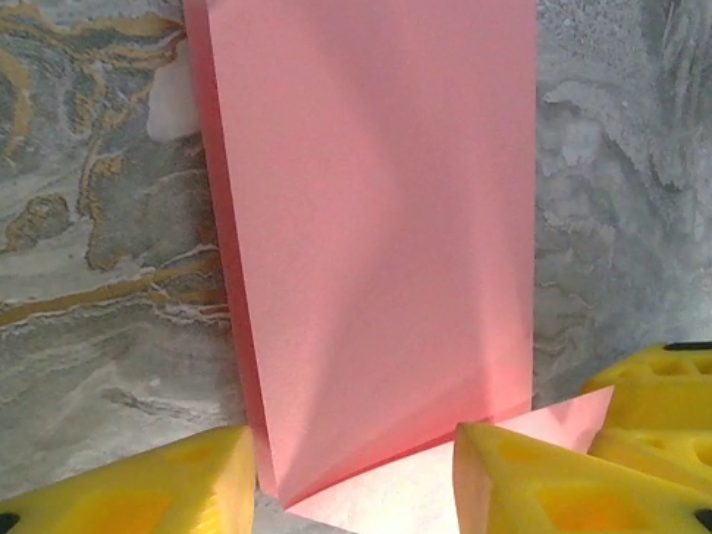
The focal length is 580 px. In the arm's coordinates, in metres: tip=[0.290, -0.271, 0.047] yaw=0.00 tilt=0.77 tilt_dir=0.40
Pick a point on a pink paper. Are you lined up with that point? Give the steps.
Pink paper: pixel (370, 113)
Where the gripper would land if it went straight down: (257, 398)
Gap right in the image ~ 0.027 m
Gap up in the image ~ 0.056 m
Image right, in the arm's axes = (cos(yaw), sin(yaw)) = (cos(0.00), sin(0.00)) = (1.000, 0.000)
Image up, in the arm's axes = (-sin(yaw), cos(yaw)) = (0.000, 1.000)
Move = gap right * image right + gap up * image up = 0.027 * (1.000, 0.000) + 0.056 * (0.000, 1.000) = (0.027, 0.056) m
Target = tip + move = (0.290, -0.271) + (0.027, 0.056) = (0.317, -0.215) m
Distance to move = sqrt(0.027**2 + 0.056**2) = 0.062 m
Lined up (within 0.02 m)? 0.062 >= 0.02, so no
